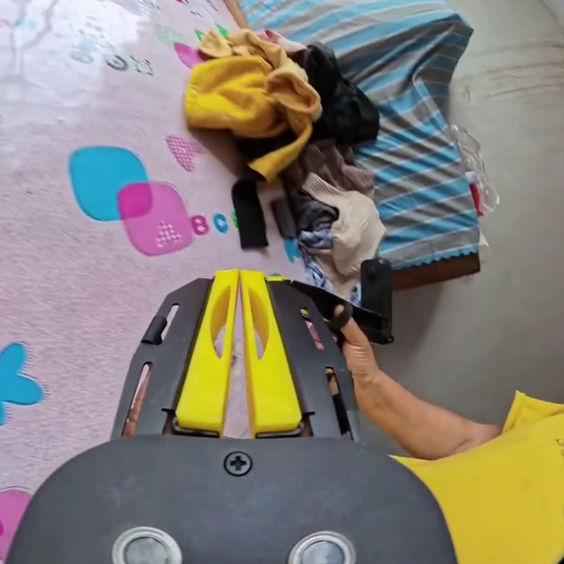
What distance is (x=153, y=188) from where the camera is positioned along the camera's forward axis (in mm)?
360

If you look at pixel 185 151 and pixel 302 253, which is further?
pixel 302 253

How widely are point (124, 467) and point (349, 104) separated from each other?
45.60 inches

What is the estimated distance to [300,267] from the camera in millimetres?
794

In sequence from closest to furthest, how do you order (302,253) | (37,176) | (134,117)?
(37,176) → (134,117) → (302,253)

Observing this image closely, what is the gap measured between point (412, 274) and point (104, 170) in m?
1.28

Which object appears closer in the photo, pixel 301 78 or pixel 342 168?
pixel 301 78

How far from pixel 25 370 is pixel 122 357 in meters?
0.13

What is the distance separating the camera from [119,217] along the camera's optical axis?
0.30 m

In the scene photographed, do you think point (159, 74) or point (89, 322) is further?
point (159, 74)

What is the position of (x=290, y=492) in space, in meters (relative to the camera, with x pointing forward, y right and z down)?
(0.043, 0.004, 0.046)

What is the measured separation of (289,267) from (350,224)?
0.25 m

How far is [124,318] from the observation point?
282mm

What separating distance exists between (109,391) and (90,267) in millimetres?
163

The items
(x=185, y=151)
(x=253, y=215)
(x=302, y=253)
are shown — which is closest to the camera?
(x=185, y=151)

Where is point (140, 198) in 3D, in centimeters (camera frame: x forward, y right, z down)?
(33.5, -22.0, -13.5)

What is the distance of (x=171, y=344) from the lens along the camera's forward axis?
77 mm

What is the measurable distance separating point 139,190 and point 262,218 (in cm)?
33.5

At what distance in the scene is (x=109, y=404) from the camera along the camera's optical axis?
0.23 m

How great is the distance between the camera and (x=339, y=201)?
2.625ft

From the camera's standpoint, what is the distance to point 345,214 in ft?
2.56

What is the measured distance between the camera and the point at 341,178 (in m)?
0.98

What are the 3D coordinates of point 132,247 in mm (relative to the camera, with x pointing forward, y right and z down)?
(308, -213, -50)
